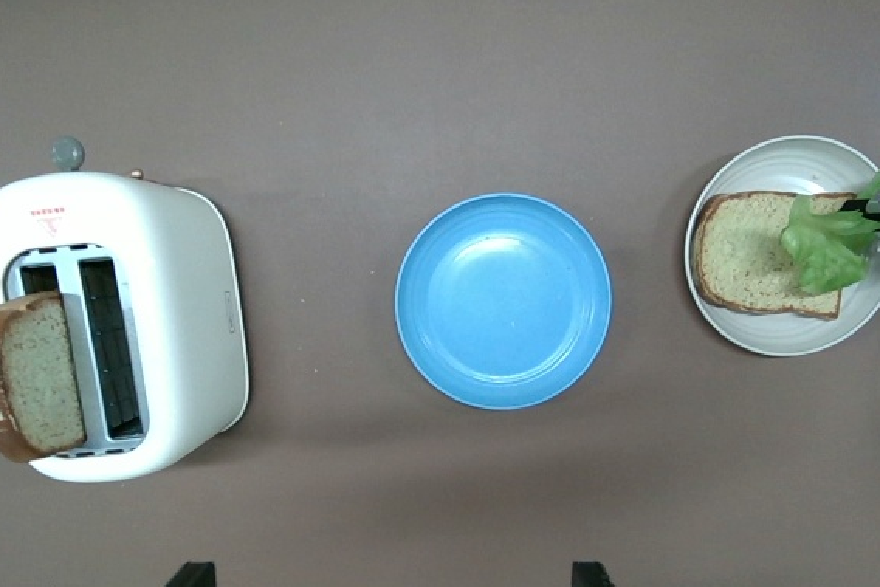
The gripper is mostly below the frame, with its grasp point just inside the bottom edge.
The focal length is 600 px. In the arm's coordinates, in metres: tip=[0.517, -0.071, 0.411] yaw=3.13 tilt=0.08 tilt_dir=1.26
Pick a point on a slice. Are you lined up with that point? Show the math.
Slice: pixel (20, 364)
Spot straight below the gripper: (433, 342)
Error right in the picture ≈ -0.253 m
Error up in the picture ≈ 0.020 m (as if seen from straight overhead; perspective puts the point's pixel below the landing spot)
Picture right, in the arm's axes = (cos(yaw), sin(yaw)) = (cos(3.13), sin(3.13)) = (-1.000, 0.012)
Picture up, in the arm's axes = (-sin(yaw), cos(yaw)) = (-0.012, -1.000)
Move = error right × picture right + error up × picture up = -0.253 × (-1.000, 0.012) + 0.020 × (-0.012, -1.000) = (0.253, -0.023) m
Goal = tip + move = (0.517, -0.071) + (0.253, -0.023) = (0.770, -0.094) m
Distance to move = √(0.253² + (-0.023)²) = 0.254 m
Lined up (within 0.02 m)? 0.254 ≥ 0.02, so no
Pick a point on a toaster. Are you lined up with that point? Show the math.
Toaster: pixel (135, 251)
Spot straight below the gripper: (433, 342)
Error right in the picture ≈ -0.201 m
Error up in the picture ≈ 0.089 m
Picture right, in the arm's axes = (cos(yaw), sin(yaw)) = (cos(3.13), sin(3.13)) = (-1.000, 0.012)
Picture up, in the arm's axes = (-sin(yaw), cos(yaw)) = (-0.012, -1.000)
Move = error right × picture right + error up × picture up = -0.201 × (-1.000, 0.012) + 0.089 × (-0.012, -1.000) = (0.200, -0.091) m
Goal = tip + move = (0.517, -0.071) + (0.200, -0.091) = (0.717, -0.162) m
Distance to move = √(0.200² + (-0.091)²) = 0.220 m
Lined up (within 0.02 m)? 0.220 ≥ 0.02, so no
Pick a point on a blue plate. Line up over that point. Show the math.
Blue plate: pixel (502, 290)
Spot straight below the gripper: (433, 342)
Error right in the picture ≈ 0.066 m
Error up in the picture ≈ 0.048 m
Picture right, in the arm's axes = (cos(yaw), sin(yaw)) = (cos(3.13), sin(3.13)) = (-1.000, 0.012)
Picture up, in the arm's axes = (-sin(yaw), cos(yaw)) = (-0.012, -1.000)
Move = error right × picture right + error up × picture up = 0.066 × (-1.000, 0.012) + 0.048 × (-0.012, -1.000) = (-0.067, -0.047) m
Goal = tip + move = (0.517, -0.071) + (-0.067, -0.047) = (0.450, -0.118) m
Distance to move = √((-0.067)² + (-0.047)²) = 0.082 m
Lined up before moving (within 0.02 m)? 0.082 ≥ 0.02, so no
